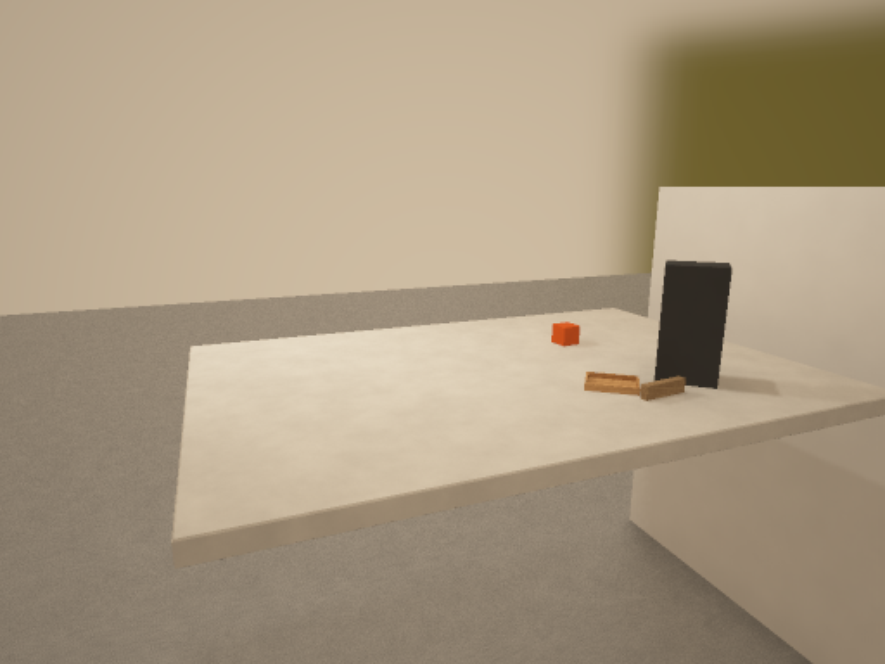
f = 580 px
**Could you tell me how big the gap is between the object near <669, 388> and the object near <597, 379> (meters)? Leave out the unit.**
0.009

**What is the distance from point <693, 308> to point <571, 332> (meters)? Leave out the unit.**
0.284

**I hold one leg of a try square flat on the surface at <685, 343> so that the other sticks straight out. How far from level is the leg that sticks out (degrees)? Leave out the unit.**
0

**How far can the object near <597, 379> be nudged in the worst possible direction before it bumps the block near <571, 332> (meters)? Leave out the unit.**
0.189

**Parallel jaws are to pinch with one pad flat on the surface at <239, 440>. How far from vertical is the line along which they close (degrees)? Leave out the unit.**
0

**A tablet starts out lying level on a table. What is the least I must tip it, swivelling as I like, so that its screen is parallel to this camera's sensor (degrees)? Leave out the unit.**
76

